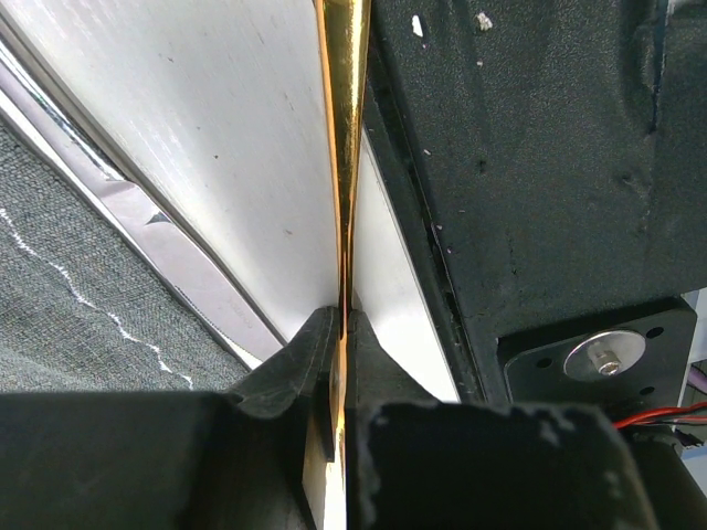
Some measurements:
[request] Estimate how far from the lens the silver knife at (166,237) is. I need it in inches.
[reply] ~4.9 inches
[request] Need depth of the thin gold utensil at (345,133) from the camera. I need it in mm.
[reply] ~107 millimeters
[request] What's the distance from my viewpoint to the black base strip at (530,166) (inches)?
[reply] ~4.6 inches
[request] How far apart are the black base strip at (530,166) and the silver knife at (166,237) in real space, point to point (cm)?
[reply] ~10.4 centimeters
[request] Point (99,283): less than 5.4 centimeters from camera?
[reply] nope
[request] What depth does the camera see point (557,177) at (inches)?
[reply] ~4.7 inches
